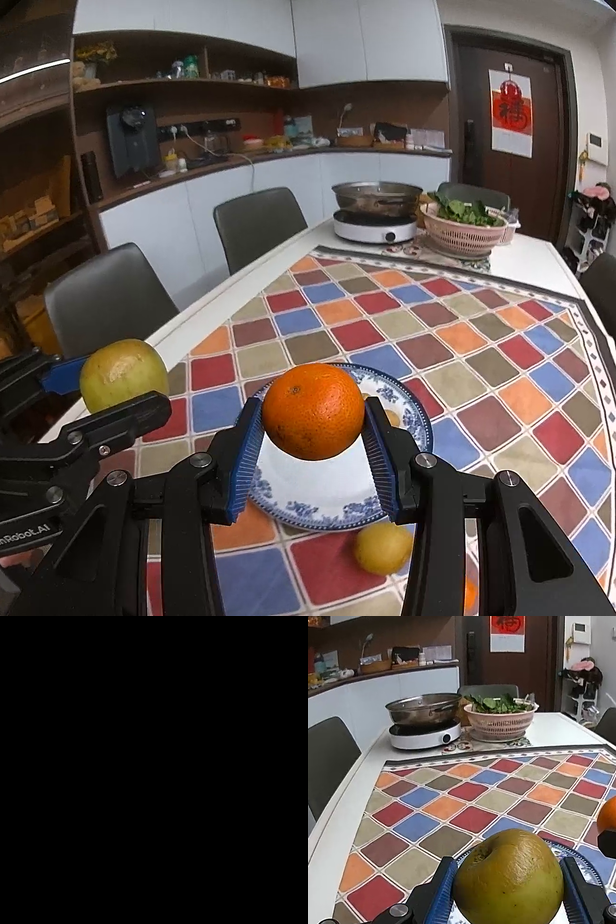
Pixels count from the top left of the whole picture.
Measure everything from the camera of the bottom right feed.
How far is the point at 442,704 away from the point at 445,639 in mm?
1547

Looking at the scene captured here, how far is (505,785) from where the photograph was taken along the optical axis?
568mm

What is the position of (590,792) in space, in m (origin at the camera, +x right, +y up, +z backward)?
(0.282, -0.045, -0.507)

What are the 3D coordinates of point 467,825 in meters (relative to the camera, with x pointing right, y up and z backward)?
(0.009, -0.100, -0.447)

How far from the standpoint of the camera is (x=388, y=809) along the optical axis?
1.697 feet

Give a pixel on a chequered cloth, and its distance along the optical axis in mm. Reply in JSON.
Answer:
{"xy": [494, 799], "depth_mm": 519}

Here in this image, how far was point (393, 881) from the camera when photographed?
1.115ft

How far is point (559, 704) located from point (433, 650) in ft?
4.161

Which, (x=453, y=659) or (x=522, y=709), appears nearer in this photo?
(x=522, y=709)

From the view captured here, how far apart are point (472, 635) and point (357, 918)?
92.95 inches

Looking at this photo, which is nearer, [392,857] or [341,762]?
[392,857]

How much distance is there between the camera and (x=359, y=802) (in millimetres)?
559

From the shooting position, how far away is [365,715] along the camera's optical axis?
190.3 cm

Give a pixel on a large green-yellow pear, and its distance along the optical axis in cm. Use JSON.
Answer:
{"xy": [508, 883], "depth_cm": 7.8}

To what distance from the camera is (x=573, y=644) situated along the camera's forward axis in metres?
2.021

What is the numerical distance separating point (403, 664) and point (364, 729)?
59.0 cm

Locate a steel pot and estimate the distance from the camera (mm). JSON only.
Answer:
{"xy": [424, 722], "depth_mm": 782}

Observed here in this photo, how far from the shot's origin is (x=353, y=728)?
191.6 centimetres

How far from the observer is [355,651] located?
1.931m

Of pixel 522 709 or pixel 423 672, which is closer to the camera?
pixel 522 709

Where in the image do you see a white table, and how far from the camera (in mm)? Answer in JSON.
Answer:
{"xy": [317, 860], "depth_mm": 387}
